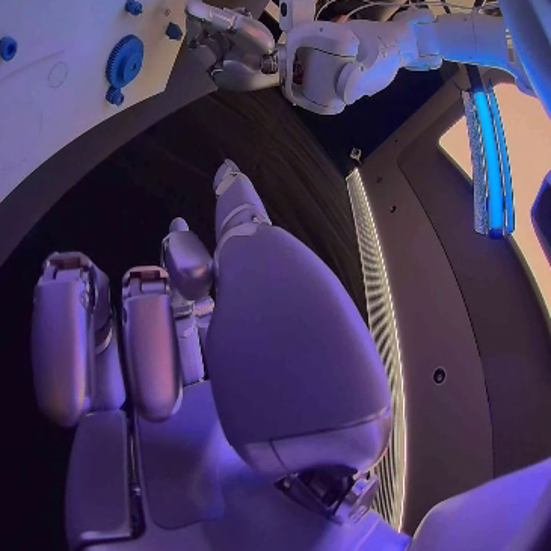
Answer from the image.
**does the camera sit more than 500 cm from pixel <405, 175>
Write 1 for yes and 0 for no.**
0

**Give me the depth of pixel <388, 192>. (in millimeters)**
Approx. 2242 mm.

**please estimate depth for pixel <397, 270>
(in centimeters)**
Approx. 177.7 cm.

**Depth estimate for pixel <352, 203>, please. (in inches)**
Approx. 103.4 in.

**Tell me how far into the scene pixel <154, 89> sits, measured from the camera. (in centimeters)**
Approx. 27.3 cm.

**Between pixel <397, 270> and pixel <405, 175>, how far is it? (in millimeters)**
Approx. 1062 mm.

